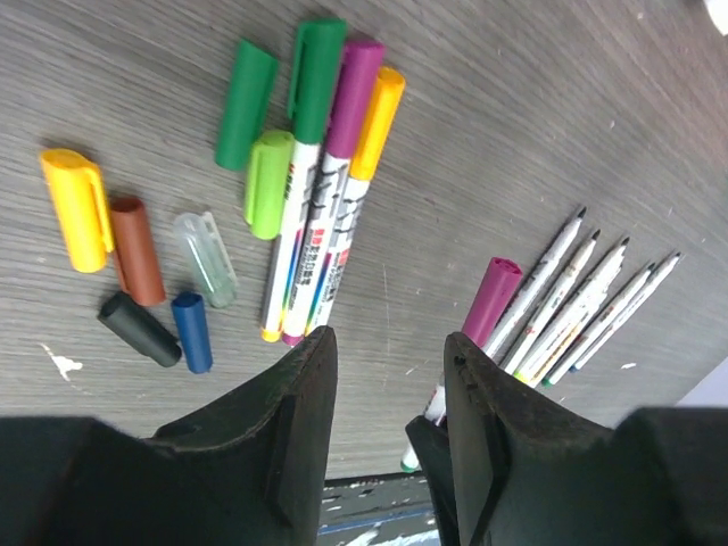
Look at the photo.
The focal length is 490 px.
In the left-right direction, the black cap at (129, 321) is displaced from the claw by 3.9 inches to the left.
With respect to the fingers, the blue cap at (185, 304) is located on the left.
The distance from the camera to the black cap at (129, 321) is 7.4 inches.
Along the camera's viewing axis, the blue cap at (185, 304) is 7.6 inches out.
The forward offset of the yellow pen cap at (72, 175) from the gripper's fingertips along the gripper's axis is 1.3 inches.
Relative to my fingers, the yellow pen cap at (72, 175) is on my left.
